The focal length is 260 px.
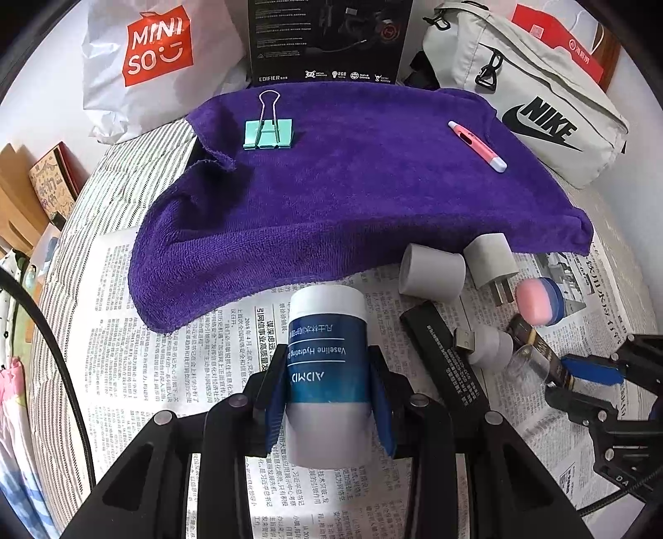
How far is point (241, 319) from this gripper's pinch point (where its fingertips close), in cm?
5.0

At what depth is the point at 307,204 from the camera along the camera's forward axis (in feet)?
0.532

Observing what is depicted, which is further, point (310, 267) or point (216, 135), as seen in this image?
point (216, 135)

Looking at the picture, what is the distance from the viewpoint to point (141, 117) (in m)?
0.197

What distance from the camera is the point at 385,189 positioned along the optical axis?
172 mm

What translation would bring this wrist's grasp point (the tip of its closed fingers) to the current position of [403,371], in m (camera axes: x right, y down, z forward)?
(0.040, 0.009, -0.007)

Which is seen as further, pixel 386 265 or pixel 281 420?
pixel 386 265

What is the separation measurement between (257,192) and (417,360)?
5.90 inches

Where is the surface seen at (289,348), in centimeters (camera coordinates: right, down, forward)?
(-1.6, 2.5, 10.3)

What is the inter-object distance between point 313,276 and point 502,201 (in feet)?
0.608

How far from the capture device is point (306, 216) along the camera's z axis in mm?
157

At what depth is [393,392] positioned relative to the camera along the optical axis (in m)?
0.082

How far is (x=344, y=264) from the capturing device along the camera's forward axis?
134 mm

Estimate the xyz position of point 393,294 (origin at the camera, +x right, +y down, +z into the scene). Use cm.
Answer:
(3.8, 0.4, 14.3)

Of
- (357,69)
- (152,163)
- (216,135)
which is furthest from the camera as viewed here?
(357,69)

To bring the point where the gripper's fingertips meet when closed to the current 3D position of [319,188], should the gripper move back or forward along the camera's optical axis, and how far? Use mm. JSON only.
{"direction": "forward", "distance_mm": 39}

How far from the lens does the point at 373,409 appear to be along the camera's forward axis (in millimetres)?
91

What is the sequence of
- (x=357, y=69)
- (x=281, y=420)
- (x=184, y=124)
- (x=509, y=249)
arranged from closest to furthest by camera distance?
1. (x=281, y=420)
2. (x=509, y=249)
3. (x=184, y=124)
4. (x=357, y=69)

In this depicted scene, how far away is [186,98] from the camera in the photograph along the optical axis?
0.208 metres

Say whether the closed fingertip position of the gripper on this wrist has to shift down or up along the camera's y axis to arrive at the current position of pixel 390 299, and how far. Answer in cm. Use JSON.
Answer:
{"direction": "up", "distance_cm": 2.8}

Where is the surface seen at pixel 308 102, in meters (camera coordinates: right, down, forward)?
(-0.019, -0.190, 0.211)

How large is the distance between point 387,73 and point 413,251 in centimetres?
32.8

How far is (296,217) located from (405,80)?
370 mm

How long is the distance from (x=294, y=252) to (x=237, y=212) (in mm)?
66

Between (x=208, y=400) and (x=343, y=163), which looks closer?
(x=208, y=400)

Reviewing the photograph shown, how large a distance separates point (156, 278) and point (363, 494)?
14.6 cm

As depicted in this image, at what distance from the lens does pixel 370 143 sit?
0.199 m
